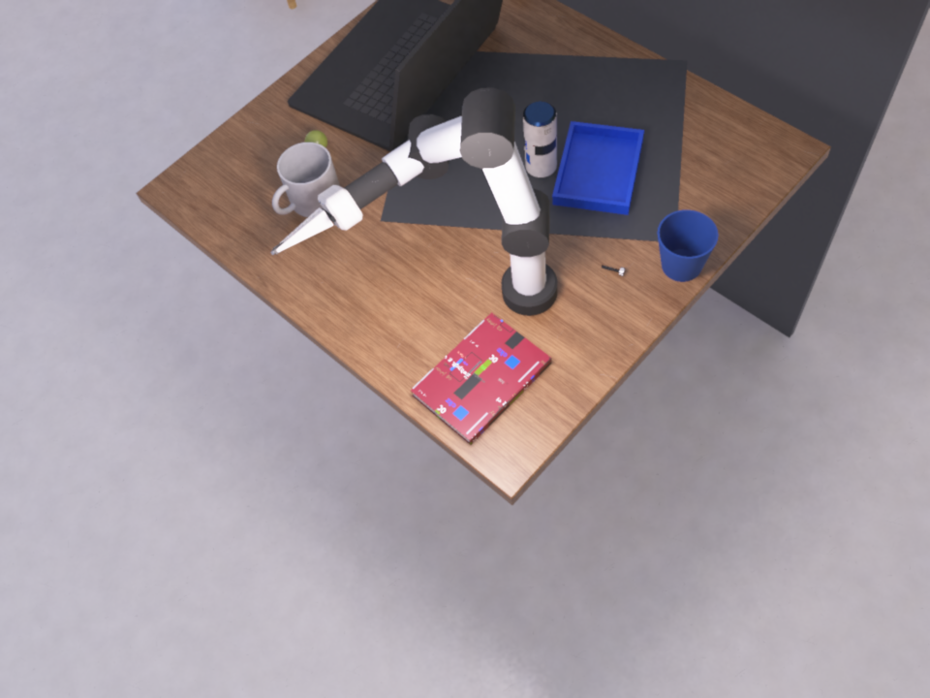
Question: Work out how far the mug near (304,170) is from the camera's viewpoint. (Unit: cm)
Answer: 164 centimetres

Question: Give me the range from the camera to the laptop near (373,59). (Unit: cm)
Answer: 178 centimetres

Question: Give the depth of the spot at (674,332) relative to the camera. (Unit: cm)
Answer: 245 centimetres

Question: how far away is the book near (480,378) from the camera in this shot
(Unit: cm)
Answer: 142 centimetres

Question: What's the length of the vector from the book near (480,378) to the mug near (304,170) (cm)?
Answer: 51 centimetres

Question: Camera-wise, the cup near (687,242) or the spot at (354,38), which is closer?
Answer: the cup near (687,242)

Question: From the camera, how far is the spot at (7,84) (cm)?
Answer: 313 centimetres

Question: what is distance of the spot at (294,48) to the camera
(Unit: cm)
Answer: 309 centimetres

